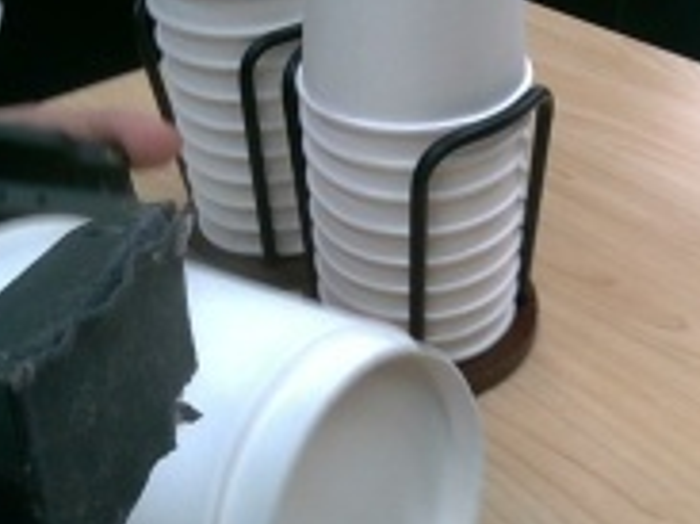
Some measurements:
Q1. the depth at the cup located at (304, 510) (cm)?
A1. I'd say 14.5 cm.

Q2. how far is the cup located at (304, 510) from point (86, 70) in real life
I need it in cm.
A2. Around 116.6 cm, point to point.

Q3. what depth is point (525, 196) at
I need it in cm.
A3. Depth: 33.4 cm.

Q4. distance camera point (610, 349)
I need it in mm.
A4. I'd say 363 mm.

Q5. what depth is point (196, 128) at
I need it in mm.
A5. The camera is 380 mm from point (196, 128).

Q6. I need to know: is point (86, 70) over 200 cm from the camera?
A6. No

